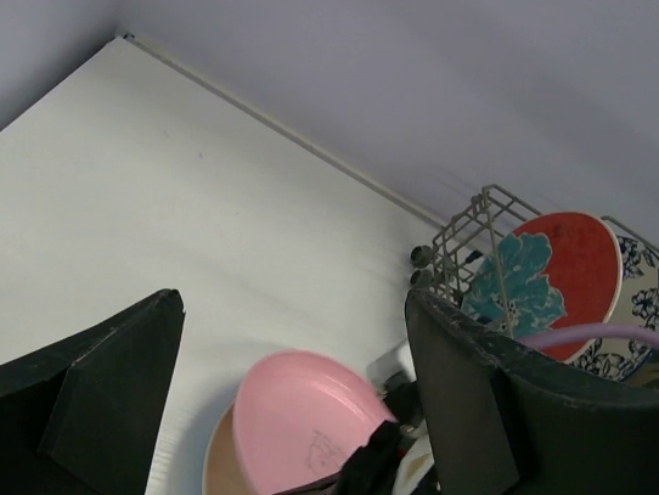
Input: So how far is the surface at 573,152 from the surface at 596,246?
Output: 293 mm.
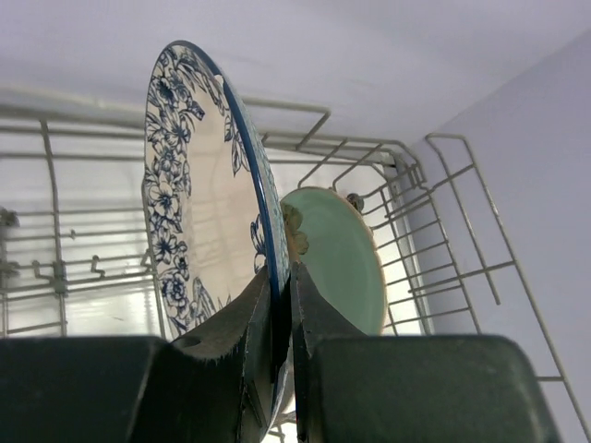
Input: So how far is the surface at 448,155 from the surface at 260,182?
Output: 597 mm.
